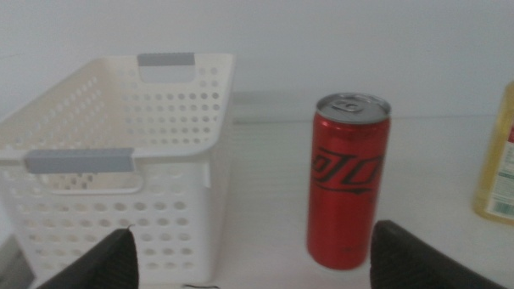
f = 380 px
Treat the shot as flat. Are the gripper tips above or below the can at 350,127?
below

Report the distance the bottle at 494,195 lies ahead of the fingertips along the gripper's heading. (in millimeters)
243 millimeters

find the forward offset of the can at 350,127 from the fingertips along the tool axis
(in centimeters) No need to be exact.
15 centimeters

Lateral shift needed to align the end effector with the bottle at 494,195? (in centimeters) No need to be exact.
25 centimeters right

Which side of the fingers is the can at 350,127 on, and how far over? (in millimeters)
70 millimeters right

